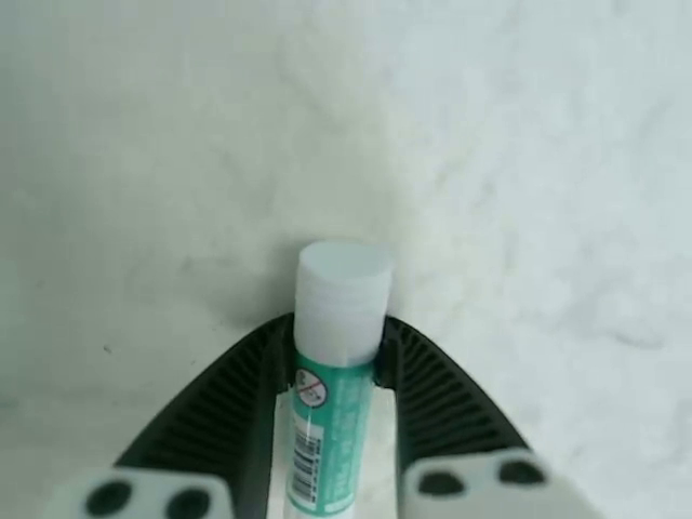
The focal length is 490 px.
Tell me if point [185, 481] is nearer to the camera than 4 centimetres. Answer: No.
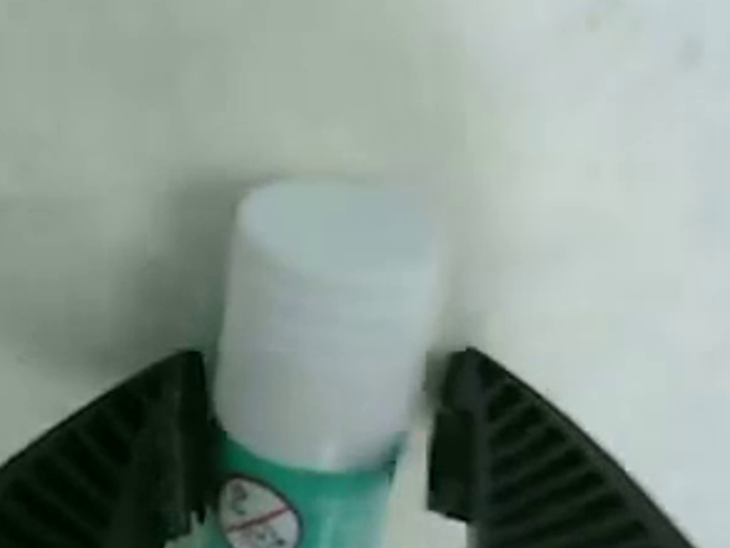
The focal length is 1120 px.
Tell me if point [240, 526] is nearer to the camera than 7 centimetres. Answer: No.
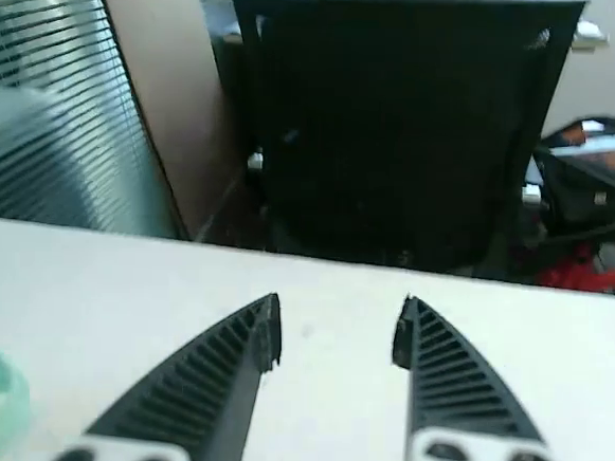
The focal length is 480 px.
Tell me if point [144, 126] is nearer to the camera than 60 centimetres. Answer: No.
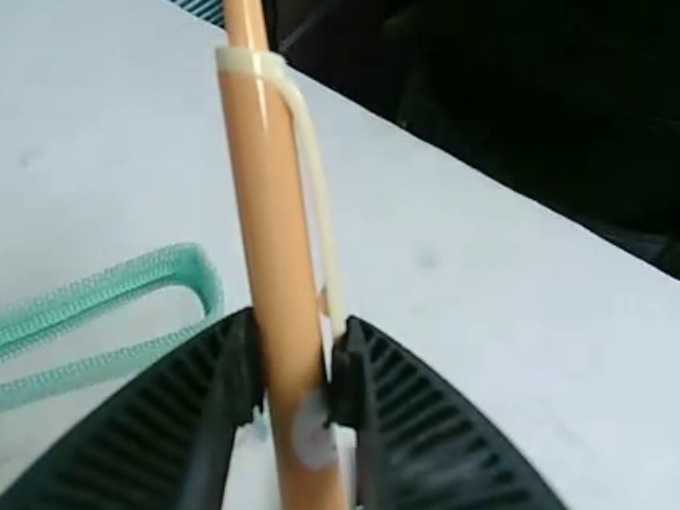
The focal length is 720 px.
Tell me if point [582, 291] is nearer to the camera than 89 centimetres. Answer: Yes.
